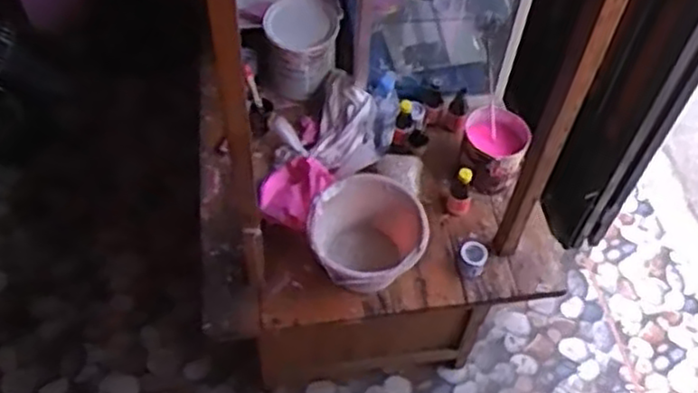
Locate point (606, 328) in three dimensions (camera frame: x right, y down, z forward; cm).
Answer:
(85.0, 43.0, 237.9)

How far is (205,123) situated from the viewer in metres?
1.82

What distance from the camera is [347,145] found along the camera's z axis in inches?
69.75

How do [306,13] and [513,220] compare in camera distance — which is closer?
[513,220]

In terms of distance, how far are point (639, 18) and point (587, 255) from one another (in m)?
0.99

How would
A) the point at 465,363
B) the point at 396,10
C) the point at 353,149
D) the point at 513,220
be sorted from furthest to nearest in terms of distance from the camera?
the point at 465,363 > the point at 396,10 > the point at 353,149 > the point at 513,220

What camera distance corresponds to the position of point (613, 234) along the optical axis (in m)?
2.60

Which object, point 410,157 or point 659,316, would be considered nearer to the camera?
point 410,157

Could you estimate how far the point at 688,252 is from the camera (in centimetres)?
266.9

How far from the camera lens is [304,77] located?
5.856ft

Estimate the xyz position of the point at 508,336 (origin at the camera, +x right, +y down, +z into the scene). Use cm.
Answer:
(52.2, 44.9, 237.2)

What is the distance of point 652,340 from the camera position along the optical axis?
241.2 cm

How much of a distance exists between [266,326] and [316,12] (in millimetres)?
811

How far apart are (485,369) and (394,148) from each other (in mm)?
913

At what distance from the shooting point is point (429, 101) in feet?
5.87

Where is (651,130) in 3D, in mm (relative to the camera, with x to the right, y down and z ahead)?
(842, -181, 1947)

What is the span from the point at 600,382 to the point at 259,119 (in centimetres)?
134.5

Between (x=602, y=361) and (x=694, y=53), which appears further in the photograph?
(x=602, y=361)

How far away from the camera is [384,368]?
7.295ft

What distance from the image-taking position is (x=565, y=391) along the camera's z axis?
7.393 feet

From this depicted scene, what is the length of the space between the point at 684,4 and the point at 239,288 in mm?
1305

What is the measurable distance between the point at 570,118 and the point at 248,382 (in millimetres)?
1403

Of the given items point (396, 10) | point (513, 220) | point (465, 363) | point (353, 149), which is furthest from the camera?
point (465, 363)
